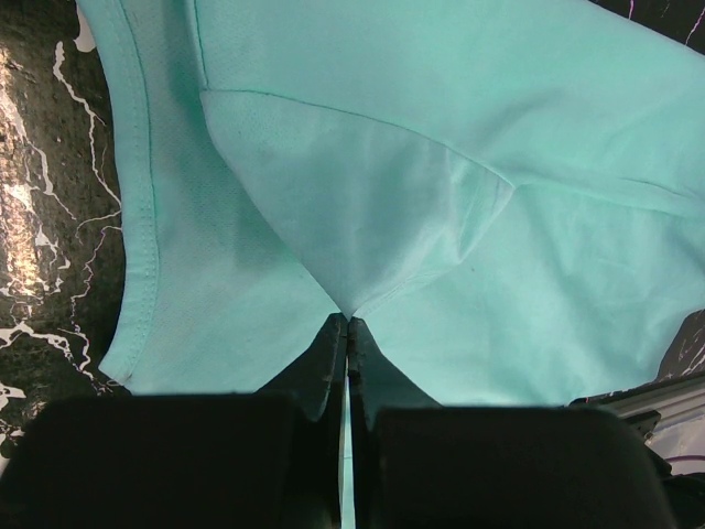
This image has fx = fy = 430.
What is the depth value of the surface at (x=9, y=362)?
Approximately 194 millimetres.

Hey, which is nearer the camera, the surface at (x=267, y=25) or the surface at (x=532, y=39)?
The surface at (x=267, y=25).

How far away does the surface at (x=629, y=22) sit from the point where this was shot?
Approximately 260 millimetres.

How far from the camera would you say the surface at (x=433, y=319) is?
Approximately 303 millimetres.

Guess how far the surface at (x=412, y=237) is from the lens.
Approximately 212 millimetres.

